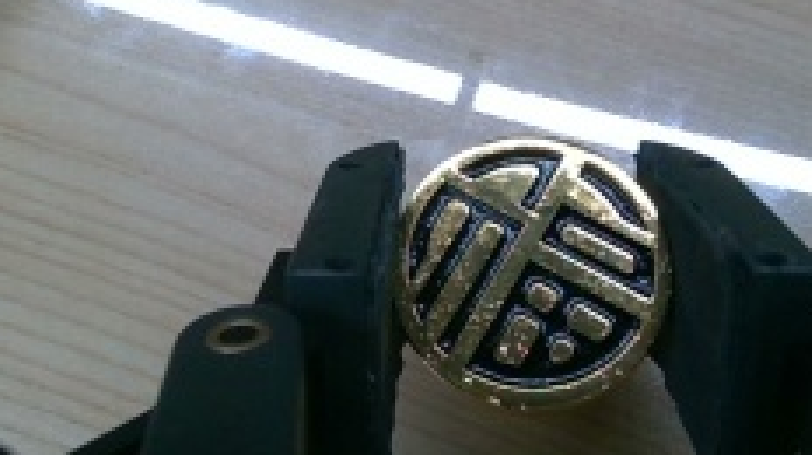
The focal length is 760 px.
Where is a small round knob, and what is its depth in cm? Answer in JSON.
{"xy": [530, 267], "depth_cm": 8.1}
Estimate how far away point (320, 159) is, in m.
0.13
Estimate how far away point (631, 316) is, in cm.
7.8
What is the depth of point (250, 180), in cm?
13.2
